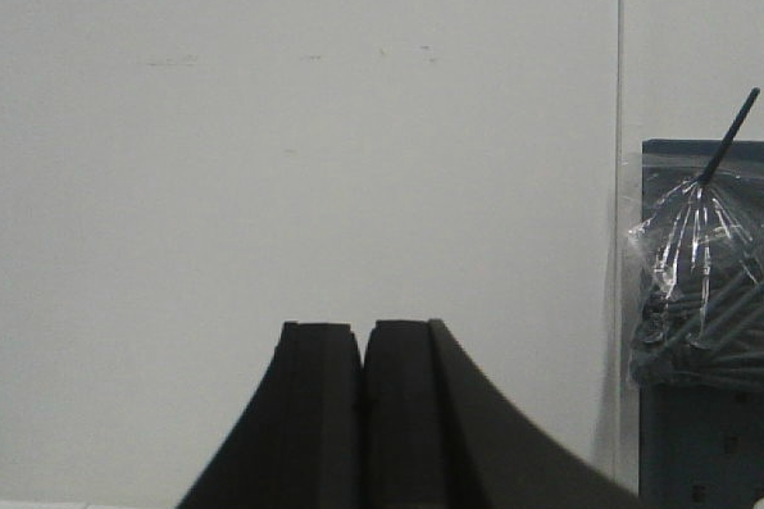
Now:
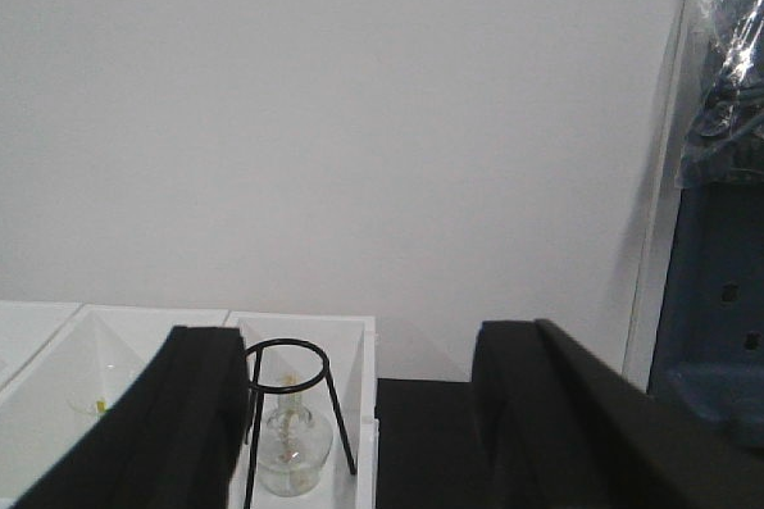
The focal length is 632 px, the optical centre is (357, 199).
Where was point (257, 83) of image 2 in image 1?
[267, 296]
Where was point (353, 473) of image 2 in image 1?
out of view
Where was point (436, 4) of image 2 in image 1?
[416, 232]
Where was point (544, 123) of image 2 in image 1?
[512, 331]
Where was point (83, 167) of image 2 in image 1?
[108, 370]
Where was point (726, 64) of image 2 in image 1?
[653, 283]
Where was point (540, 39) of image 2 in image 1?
[503, 260]
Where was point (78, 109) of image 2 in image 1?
[111, 318]
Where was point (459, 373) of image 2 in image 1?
out of view
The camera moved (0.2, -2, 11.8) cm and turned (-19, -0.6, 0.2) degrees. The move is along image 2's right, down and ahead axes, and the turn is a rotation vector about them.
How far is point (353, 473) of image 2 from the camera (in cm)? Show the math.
Same point in image 1: out of view, so can't triangulate
Estimated depth ~ 59.7 cm
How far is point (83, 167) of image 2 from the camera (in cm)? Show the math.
Same point in image 1: (108, 370)
Lens distortion: small
Corrected for the turn = (108, 370) rotated by (19, 0.6, -0.2) degrees = (124, 157)
Parallax in x = 124 - 83 = 41 px
Pixels from centre = 124 - 357 = -233 px
Depth = (focal length * move right - pixels from centre * move ahead) / parallax = (632 * 0.2 - (-233) * 11.8) / 41 = (126.4 - (-2749.4)) / 41 = 2875.8 / 41 = 70.1 cm
